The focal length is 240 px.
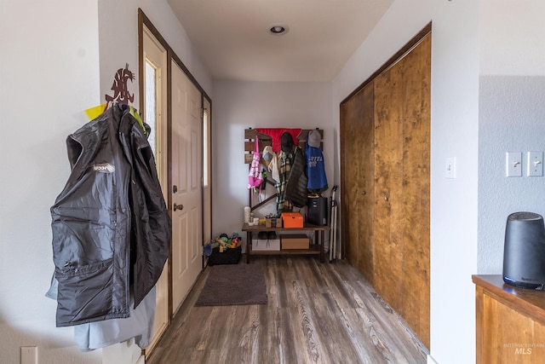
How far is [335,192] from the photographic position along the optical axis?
11.1 feet

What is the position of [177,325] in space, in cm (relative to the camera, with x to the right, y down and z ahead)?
(-74, 112, 191)

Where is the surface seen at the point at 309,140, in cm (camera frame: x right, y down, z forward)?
(51, -57, 335)

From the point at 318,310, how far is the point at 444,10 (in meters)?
2.26

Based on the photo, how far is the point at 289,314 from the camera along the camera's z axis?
2.04 metres

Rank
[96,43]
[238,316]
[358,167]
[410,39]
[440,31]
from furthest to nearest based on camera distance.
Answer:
1. [358,167]
2. [238,316]
3. [410,39]
4. [440,31]
5. [96,43]

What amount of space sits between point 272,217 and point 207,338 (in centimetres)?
171

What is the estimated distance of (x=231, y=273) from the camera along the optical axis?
2.85 m

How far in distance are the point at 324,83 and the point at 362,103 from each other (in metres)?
1.17

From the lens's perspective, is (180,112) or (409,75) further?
(180,112)

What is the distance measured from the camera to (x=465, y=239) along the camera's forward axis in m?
1.24

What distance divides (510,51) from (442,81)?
1.02ft

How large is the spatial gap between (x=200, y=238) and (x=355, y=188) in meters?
1.90

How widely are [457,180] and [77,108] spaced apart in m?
1.89

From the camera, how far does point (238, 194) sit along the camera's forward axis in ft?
11.7

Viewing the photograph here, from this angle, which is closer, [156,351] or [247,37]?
[156,351]

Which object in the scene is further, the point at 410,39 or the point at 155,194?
the point at 410,39

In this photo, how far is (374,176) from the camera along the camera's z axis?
7.73ft

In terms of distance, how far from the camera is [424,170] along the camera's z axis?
5.28 ft

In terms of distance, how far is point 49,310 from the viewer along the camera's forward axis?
1102 millimetres

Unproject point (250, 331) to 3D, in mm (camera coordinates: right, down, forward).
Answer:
(-163, 1116, 1830)

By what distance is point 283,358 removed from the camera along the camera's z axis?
1559 millimetres

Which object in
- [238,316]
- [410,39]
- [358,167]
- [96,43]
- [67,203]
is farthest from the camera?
[358,167]
